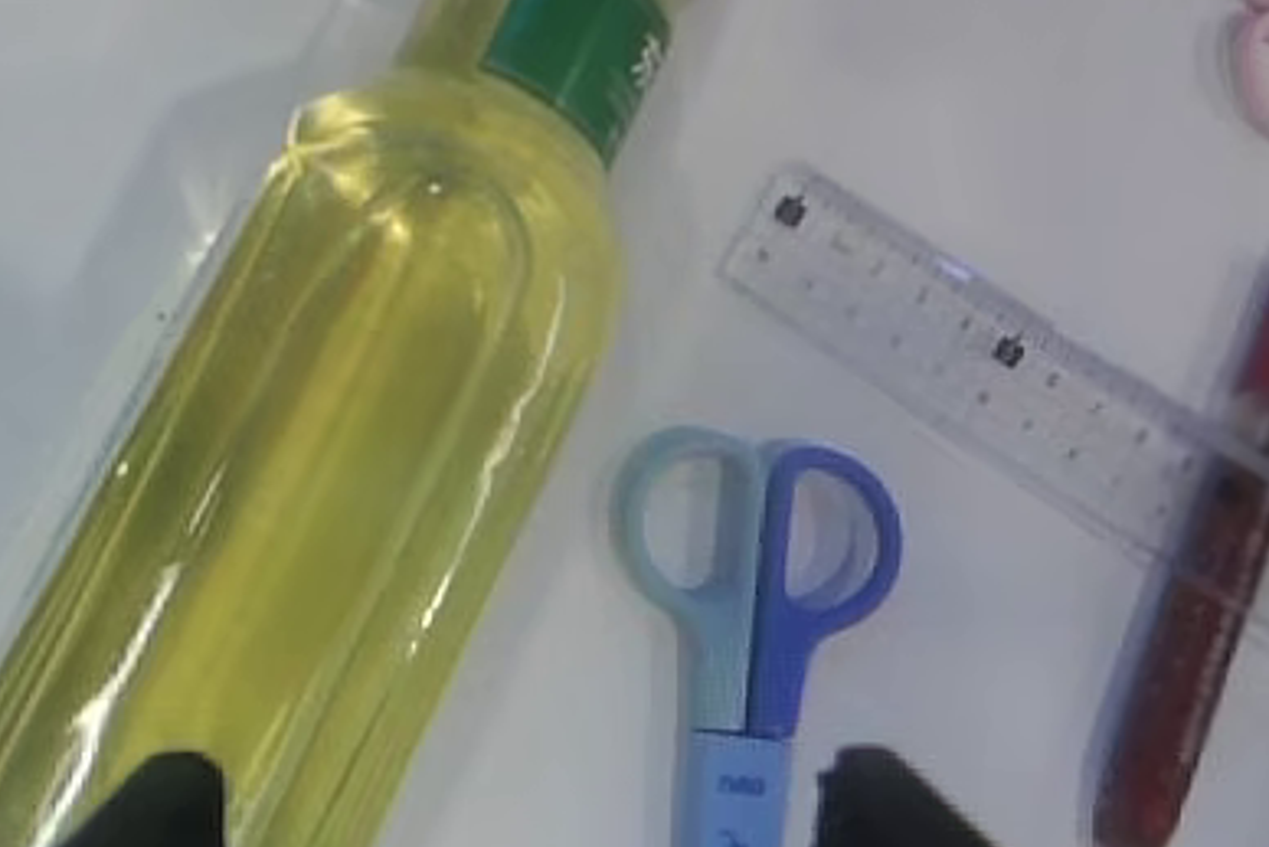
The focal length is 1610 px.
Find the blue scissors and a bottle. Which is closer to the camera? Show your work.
Blue scissors: at (747, 636), depth ≈ 29.1 cm
Bottle: at (276, 564), depth ≈ 22.3 cm
Compare the depths: 22.3 < 29.1
Answer: bottle
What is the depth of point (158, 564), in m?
0.220
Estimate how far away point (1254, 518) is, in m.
0.311
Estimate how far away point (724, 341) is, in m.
0.304
